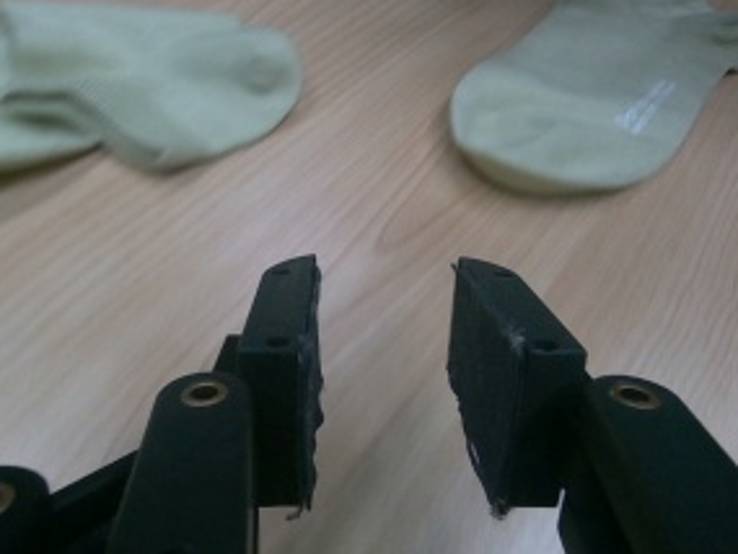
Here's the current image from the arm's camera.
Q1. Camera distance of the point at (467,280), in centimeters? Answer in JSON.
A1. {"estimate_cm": 9.7}

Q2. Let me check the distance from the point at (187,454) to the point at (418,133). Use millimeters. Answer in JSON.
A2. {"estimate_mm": 167}

